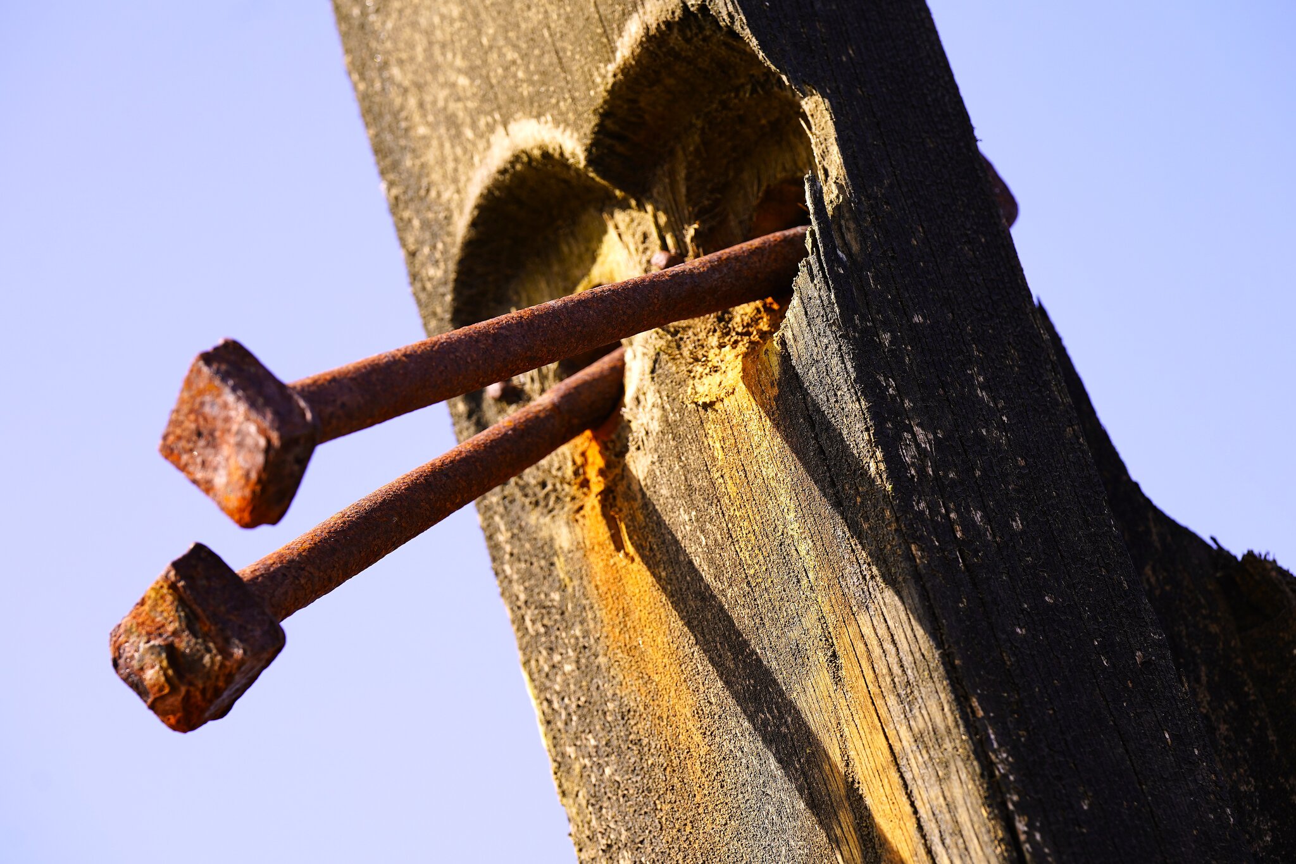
Depth estimate for the rusty nail shaft located at <301, 415>, please. Answer in centimeters.

It's 40.9 cm away.

Grasp planning: width of the rusty nail shaft located at <301, 415>? Answer in centimeters.

I'd say 1.6 cm.

In three-dimensional space, how far apart are the square nail head located at <240, 434> and the rusty nail shaft located at <301, 415>? Answer in centimeters.

About 1.5 cm apart.

width of the square nail head located at <240, 434>? Answer in centimeters.

Best guess: 3.7 cm.

